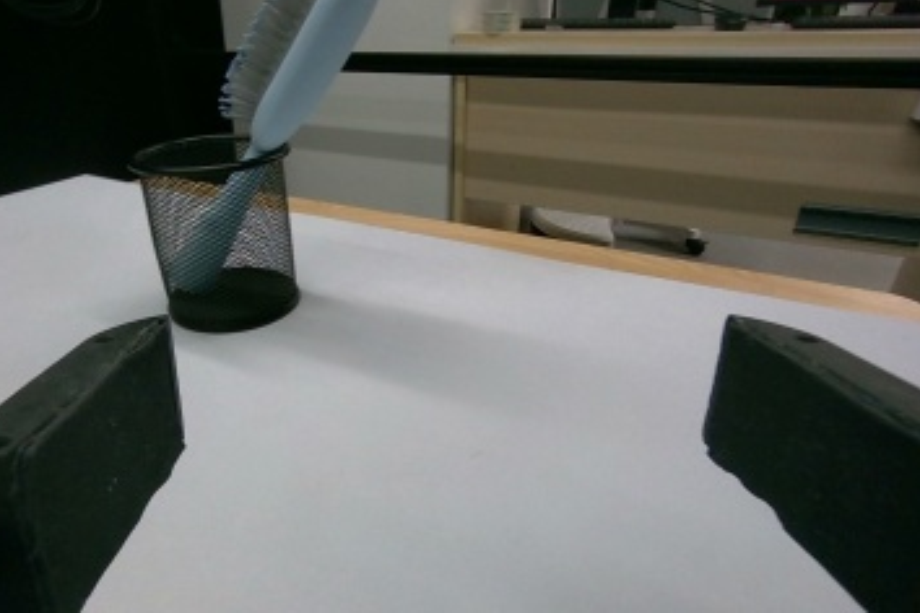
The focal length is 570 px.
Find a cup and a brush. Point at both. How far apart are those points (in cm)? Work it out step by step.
Cup: pixel (222, 245), depth ≈ 30.8 cm
Brush: pixel (305, 27), depth ≈ 25.7 cm
Gap in the image plane ≈ 10.9 cm
Depth gap = 30.8 - 25.7 = 5.1 cm
Distance = √(gap in the image plane² + depth gap²) = √(10.9² + 5.1²) = 12.0 cm
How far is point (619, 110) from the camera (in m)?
1.295
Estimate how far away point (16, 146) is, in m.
1.373
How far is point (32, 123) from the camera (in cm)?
138.5
